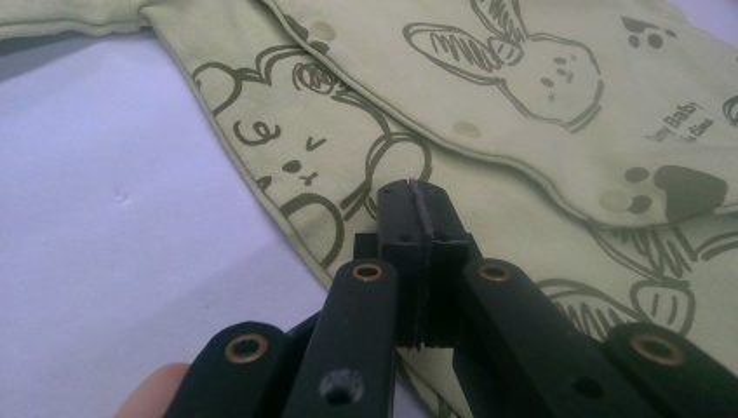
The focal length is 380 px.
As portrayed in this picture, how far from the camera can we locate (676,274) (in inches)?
4.52

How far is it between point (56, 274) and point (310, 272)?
5.8 cm

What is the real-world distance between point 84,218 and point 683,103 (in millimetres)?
240

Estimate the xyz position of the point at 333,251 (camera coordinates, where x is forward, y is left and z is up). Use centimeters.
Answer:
(10.1, 1.0, -1.1)

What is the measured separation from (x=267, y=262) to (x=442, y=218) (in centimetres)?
4.7

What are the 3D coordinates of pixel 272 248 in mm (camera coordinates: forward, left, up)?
(100, 26, -10)

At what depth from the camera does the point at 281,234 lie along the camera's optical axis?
102mm

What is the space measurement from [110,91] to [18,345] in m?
0.072

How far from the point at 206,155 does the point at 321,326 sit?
0.242 ft

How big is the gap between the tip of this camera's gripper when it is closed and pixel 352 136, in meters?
0.031

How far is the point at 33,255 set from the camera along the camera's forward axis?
8.6cm

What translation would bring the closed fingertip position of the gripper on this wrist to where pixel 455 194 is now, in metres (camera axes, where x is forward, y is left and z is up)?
(0.000, -0.016, 0.006)

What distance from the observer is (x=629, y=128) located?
15.8 centimetres

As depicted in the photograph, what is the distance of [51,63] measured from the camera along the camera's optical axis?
4.40 inches

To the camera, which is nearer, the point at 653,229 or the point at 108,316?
the point at 108,316

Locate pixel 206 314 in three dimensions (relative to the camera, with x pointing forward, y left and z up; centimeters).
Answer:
(8.9, 3.8, -2.5)

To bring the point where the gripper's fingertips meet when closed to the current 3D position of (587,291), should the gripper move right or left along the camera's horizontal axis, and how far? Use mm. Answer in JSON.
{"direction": "right", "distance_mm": 48}

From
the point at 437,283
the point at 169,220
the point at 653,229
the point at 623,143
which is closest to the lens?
the point at 437,283

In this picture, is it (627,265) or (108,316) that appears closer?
(108,316)

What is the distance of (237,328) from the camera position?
2.37 inches

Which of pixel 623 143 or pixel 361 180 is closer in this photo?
pixel 361 180

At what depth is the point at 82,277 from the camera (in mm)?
87

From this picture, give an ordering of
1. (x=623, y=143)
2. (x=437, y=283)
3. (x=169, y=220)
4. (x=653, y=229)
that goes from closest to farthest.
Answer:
(x=437, y=283) → (x=169, y=220) → (x=653, y=229) → (x=623, y=143)

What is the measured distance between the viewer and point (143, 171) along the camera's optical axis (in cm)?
10.2

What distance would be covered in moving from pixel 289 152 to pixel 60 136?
0.061 m

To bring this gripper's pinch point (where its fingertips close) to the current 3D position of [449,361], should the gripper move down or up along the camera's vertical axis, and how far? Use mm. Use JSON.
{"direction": "down", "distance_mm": 33}

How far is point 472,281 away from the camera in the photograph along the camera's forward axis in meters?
0.069
